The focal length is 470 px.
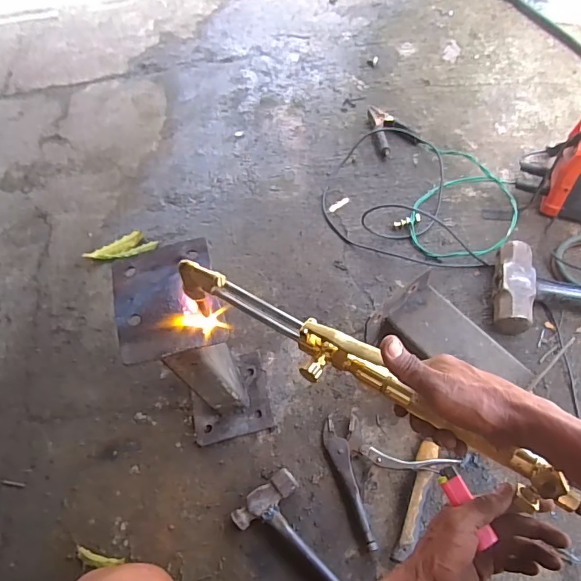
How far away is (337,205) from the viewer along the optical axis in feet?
3.183

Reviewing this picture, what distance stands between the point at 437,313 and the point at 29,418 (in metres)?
0.684

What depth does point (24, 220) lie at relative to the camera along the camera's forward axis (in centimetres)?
104.8

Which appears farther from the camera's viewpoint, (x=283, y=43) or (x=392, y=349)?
(x=283, y=43)

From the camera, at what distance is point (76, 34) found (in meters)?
1.361

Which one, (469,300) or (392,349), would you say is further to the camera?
(469,300)

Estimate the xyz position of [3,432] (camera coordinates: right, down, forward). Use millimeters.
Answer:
(-458, 238, 793)

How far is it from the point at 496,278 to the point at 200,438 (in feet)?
1.860

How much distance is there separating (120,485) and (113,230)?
0.513m

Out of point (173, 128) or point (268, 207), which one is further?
point (173, 128)

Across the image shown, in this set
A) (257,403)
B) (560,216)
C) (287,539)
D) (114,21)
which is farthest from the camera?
(114,21)

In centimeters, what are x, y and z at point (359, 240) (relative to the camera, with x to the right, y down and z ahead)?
(13.9, -9.0, 91.6)

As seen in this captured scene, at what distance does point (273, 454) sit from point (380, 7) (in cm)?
114.6

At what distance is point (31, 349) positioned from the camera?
87.9 centimetres

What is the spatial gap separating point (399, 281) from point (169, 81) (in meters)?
0.755

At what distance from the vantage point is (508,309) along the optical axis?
73.2 cm

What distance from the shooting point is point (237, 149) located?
1.088 metres

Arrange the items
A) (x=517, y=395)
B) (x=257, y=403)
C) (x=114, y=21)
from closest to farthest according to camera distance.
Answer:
(x=517, y=395)
(x=257, y=403)
(x=114, y=21)

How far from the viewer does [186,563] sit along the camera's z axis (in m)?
0.637

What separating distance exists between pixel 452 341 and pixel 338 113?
64.8 cm

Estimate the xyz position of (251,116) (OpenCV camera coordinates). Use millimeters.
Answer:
(-75, -373, 1140)

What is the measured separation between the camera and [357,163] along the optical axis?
40.23 inches

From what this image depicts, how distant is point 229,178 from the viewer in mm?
1049
